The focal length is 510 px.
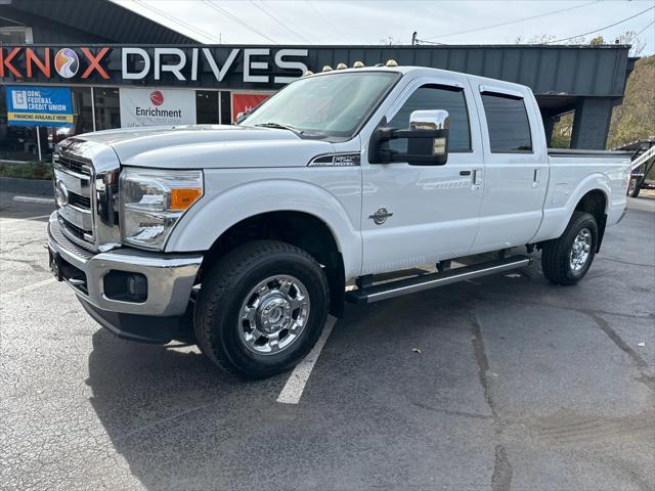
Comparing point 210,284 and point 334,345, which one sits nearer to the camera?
point 210,284

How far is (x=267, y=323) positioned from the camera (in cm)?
344

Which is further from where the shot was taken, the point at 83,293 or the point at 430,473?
the point at 83,293

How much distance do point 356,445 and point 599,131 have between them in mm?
12990

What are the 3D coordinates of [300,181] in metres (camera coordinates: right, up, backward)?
(-0.18, 0.42, -3.36)

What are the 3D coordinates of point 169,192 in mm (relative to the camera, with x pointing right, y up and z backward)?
(-890, 297, -2889)

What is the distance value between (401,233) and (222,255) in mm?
1411

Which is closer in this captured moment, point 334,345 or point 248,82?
point 334,345

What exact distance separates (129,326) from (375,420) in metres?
1.58

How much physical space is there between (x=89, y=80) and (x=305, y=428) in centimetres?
1503

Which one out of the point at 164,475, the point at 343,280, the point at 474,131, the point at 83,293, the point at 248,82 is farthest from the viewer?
the point at 248,82

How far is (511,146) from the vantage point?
494cm

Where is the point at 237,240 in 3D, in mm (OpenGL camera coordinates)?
(-617, 32, -3533)

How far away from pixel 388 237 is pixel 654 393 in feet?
7.17

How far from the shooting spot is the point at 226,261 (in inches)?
128

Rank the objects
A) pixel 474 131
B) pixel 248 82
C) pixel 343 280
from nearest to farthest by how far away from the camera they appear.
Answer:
pixel 343 280 → pixel 474 131 → pixel 248 82

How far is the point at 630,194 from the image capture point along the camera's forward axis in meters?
18.0

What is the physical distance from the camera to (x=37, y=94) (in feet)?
51.1

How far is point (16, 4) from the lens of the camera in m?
16.5

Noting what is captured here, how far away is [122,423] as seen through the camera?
9.80 ft

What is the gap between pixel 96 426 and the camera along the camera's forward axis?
2.95 m

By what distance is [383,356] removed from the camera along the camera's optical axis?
13.3ft

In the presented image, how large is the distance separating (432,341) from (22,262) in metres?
4.92
